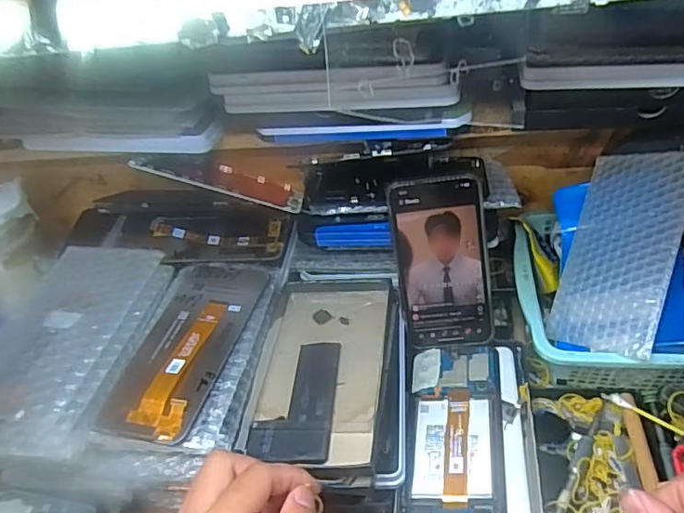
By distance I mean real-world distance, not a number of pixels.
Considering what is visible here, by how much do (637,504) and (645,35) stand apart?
1.012 feet

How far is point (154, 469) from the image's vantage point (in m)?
0.378

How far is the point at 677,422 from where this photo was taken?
40.9cm

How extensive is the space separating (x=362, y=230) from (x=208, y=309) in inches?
5.69

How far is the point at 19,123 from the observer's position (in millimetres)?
477

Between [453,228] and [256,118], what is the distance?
7.15 inches

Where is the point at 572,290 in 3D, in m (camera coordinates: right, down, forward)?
(0.191, 0.028, 0.444)

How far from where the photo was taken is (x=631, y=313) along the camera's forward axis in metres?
0.398

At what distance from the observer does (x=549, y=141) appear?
1.635ft

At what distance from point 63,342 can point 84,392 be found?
4.4 centimetres

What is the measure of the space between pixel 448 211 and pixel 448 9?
0.863 ft

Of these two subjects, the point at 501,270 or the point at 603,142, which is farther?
the point at 501,270

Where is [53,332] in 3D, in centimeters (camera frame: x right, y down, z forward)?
(-20.7, 5.5, 41.3)

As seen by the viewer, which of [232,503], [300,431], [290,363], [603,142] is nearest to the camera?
[232,503]

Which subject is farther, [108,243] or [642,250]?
[108,243]

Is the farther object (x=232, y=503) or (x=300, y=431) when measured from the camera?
(x=300, y=431)

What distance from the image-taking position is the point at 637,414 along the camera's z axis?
423mm

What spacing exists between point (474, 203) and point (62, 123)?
1.111ft

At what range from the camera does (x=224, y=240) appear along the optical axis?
1.637 ft

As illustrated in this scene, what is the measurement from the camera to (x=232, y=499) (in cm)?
30.3

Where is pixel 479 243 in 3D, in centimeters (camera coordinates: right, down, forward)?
(11.2, -1.1, 44.3)

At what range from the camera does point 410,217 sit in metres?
0.447

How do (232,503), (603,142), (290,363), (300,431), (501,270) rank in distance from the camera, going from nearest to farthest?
(232,503) → (300,431) → (290,363) → (603,142) → (501,270)
